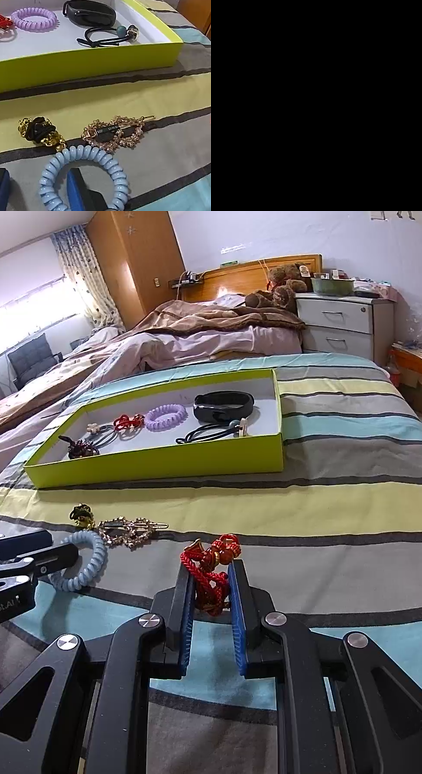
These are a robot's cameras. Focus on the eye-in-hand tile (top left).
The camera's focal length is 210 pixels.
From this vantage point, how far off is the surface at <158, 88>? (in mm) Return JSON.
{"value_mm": 203}
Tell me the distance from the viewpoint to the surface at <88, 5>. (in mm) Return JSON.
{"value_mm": 263}
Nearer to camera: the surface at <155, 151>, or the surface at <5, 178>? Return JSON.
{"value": "surface at <5, 178>"}
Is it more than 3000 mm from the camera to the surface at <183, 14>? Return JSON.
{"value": false}
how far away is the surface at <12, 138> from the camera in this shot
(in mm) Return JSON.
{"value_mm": 129}
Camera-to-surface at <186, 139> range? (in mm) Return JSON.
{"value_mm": 171}
